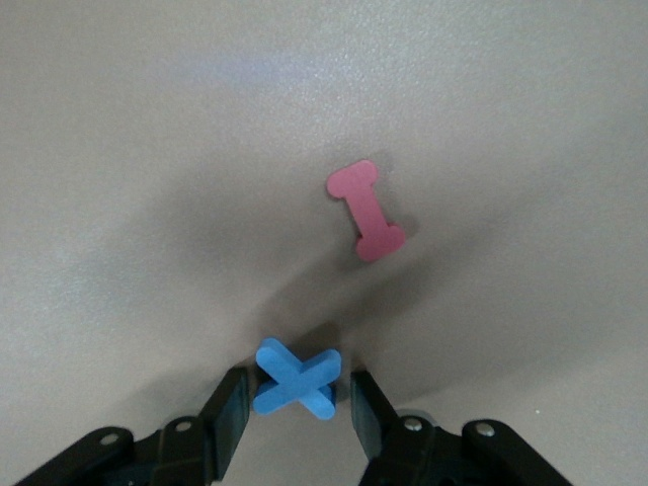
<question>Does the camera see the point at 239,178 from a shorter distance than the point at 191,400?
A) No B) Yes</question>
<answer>B) Yes</answer>
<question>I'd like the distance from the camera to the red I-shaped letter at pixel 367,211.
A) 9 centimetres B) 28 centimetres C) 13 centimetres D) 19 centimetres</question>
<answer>C) 13 centimetres</answer>
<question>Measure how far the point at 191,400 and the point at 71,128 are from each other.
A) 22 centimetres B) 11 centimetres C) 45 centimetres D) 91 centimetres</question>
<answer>B) 11 centimetres</answer>
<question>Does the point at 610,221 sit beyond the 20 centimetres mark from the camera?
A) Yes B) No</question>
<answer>B) No</answer>
